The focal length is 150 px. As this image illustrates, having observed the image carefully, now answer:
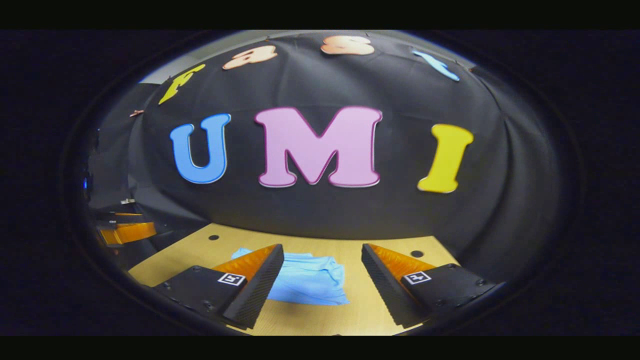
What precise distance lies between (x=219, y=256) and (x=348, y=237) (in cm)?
55.1

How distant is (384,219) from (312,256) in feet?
1.065

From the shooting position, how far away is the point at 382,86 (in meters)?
0.295

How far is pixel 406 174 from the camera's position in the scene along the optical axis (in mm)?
438

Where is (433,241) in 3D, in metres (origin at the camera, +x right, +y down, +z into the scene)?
(0.591, 0.292, 0.568)

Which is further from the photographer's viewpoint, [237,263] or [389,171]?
[389,171]

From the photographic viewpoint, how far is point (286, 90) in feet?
1.067

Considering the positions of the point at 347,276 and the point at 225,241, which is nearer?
the point at 347,276

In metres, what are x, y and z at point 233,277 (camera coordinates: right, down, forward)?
(-0.054, 0.061, 0.066)

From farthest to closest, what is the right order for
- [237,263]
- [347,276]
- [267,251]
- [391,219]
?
[391,219] → [347,276] → [267,251] → [237,263]

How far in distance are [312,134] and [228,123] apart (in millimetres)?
288

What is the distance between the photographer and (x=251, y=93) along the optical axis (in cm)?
32.3

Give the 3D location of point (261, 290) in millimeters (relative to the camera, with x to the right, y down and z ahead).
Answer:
(-40, 75, 73)

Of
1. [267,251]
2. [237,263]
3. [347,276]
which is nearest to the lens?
[237,263]

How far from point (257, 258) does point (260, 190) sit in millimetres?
427

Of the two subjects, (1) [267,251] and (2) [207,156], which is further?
(2) [207,156]

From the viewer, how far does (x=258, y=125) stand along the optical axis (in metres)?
0.382

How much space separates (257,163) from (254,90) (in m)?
0.287

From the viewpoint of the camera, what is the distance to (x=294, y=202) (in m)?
0.519

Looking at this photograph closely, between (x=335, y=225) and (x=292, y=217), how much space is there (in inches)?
6.54

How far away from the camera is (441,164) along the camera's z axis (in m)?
0.397

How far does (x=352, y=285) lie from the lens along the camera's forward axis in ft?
1.235

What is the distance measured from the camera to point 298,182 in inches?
18.77
